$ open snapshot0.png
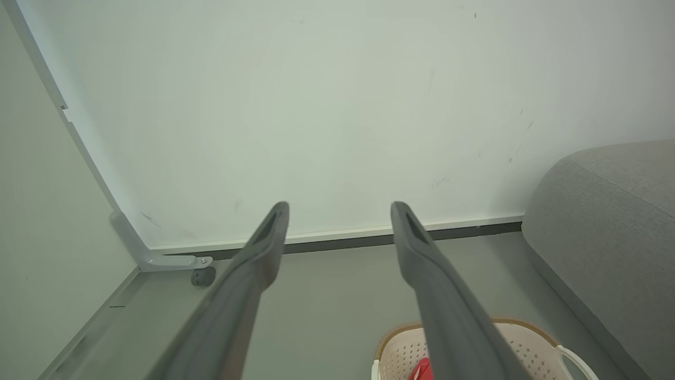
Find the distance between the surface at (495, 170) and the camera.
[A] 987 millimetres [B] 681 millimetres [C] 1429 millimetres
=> B
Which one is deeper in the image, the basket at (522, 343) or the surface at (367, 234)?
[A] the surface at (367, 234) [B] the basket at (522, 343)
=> A
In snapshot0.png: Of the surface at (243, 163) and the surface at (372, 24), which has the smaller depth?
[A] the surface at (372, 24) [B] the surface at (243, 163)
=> A
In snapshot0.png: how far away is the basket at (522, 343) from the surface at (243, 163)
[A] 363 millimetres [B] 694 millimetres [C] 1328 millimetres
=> B
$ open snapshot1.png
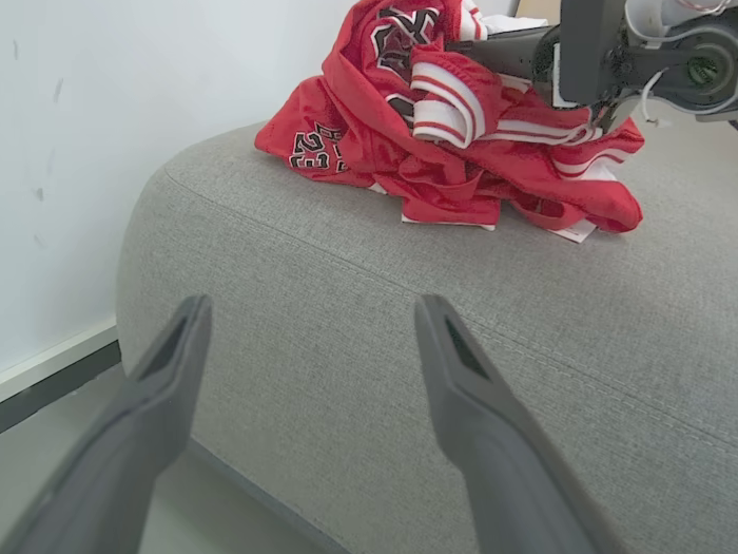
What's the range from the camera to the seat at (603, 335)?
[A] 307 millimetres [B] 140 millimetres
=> A
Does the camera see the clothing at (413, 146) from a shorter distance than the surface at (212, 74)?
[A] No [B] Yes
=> B
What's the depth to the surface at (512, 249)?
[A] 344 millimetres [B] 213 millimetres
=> A
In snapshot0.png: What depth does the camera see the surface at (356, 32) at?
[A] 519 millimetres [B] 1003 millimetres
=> A
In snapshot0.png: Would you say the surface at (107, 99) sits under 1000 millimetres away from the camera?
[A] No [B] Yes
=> B
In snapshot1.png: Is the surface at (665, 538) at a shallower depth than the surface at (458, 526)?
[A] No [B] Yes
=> B
